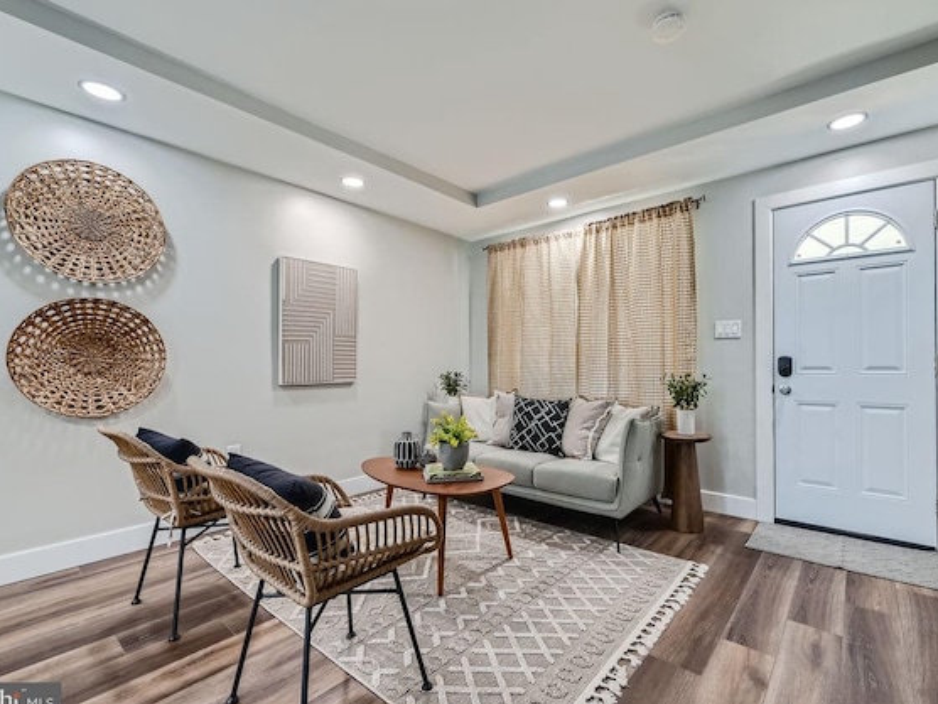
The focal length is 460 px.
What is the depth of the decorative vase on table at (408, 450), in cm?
283.0
